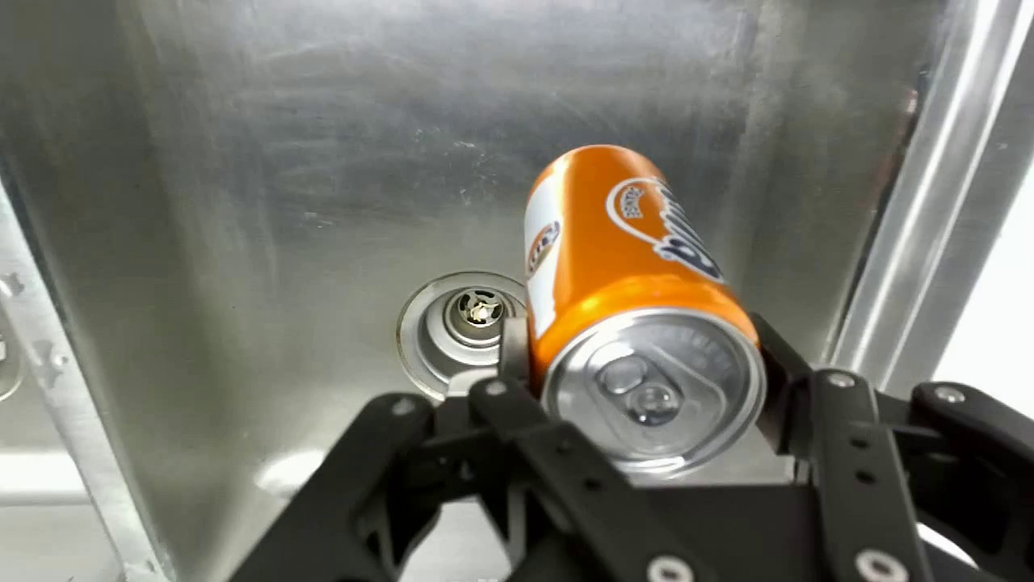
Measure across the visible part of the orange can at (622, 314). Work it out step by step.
Physical size ≈ 5.3 cm
Endpoints: (531, 370), (713, 260)
Size in the image = √((713 − 531)² + (370 − 260)²) = 213 px
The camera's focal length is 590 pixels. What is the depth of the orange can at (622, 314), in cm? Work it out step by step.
Distance from the camera = focal length × physical size / size in the image = 590 × 5.3 / 213 = 14.7 cm
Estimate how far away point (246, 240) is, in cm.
37.9
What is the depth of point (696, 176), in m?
0.368
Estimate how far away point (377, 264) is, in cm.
39.8
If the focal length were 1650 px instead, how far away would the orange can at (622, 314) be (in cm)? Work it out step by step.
Distance from the camera = focal length × physical size / size in the image = 1650 × 5.3 / 213 = 41.1 cm
